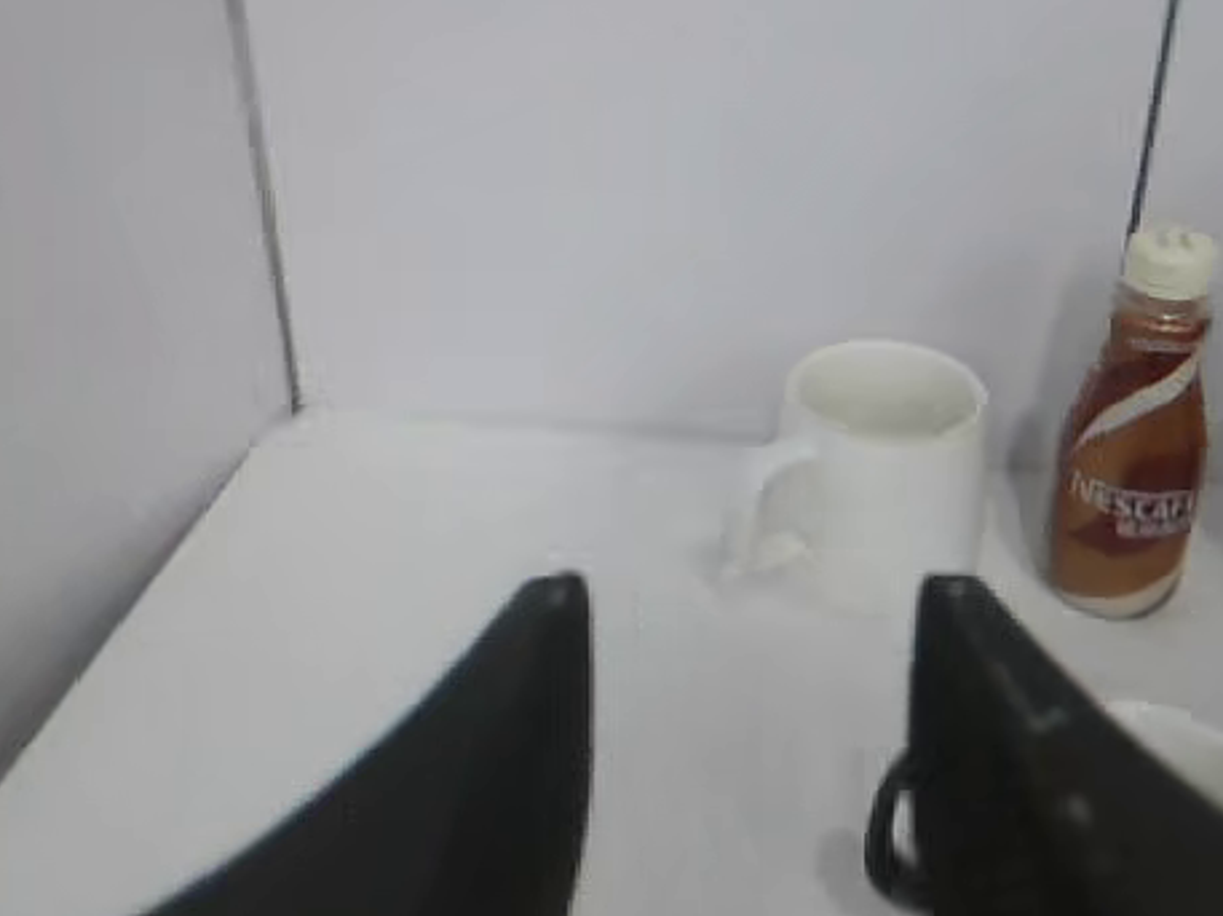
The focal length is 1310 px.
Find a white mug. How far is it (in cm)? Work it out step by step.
Position in the image: (865, 502)
Opposite edges: (839, 601), (909, 343)
Apparent span = √((909 − 839)² + (601 − 343)²) = 267 px
True span ≈ 11.5 cm
Depth = focal length × true span ÷ apparent span = 1310 × 11.5 ÷ 267 = 56.4 cm
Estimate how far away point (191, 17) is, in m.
0.556
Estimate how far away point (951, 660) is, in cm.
10.0
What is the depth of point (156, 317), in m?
0.553
